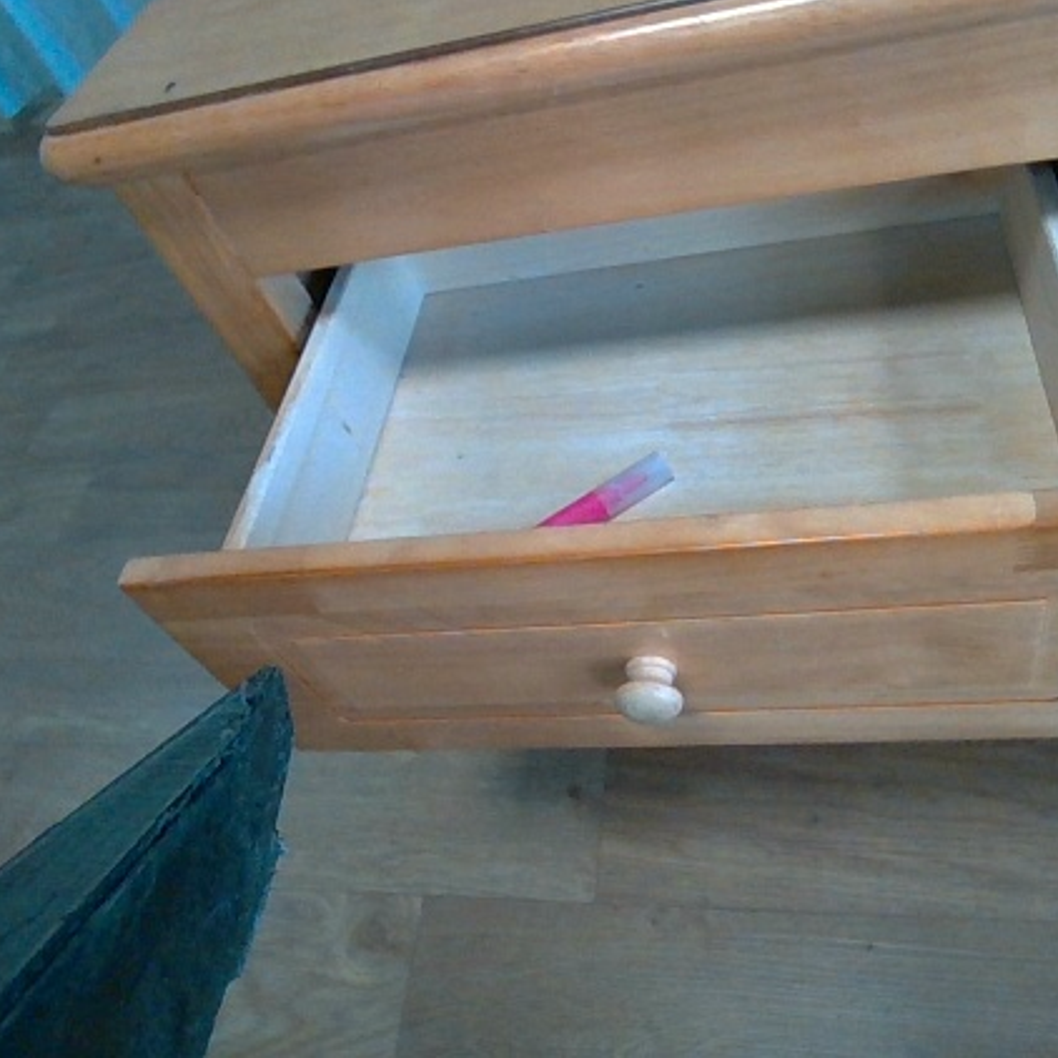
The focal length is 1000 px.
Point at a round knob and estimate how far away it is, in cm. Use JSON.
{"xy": [650, 700], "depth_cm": 34.6}
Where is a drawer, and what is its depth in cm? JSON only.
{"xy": [916, 532], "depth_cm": 28.9}
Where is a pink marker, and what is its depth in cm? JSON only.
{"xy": [650, 475], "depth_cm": 46.4}
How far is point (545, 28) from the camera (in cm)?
35.9
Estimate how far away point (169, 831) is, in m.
0.075
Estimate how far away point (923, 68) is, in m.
0.353
